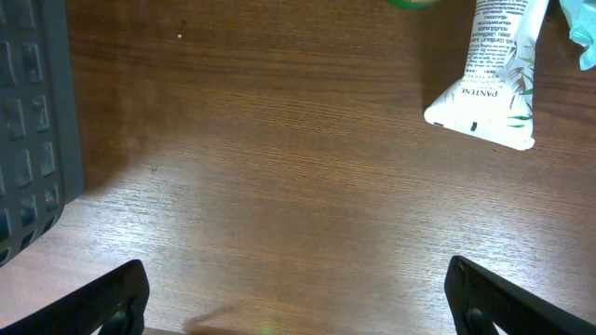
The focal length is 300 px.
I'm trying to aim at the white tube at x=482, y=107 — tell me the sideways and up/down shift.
right 126 millimeters and up 19 millimeters
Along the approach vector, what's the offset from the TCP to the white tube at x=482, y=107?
131 millimeters
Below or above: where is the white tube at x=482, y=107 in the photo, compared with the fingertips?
above
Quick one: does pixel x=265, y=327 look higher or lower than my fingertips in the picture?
lower
